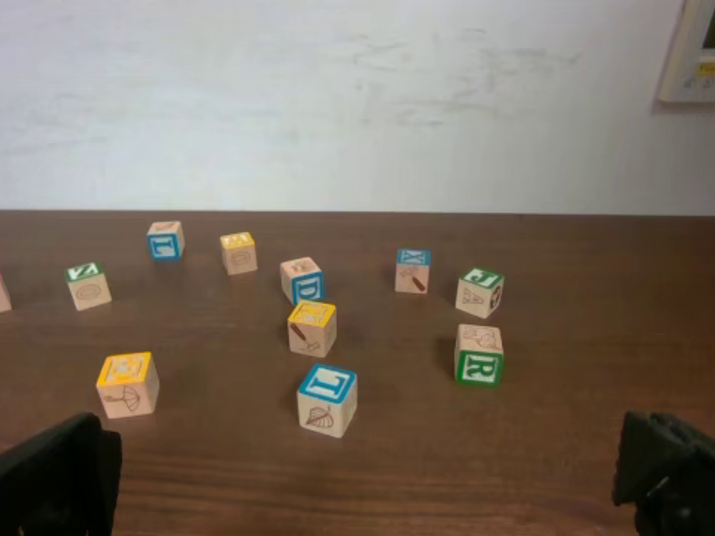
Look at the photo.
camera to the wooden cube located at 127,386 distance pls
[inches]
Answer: 12.4
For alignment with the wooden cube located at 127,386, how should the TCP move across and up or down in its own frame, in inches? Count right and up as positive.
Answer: [-5.6, -5.2]
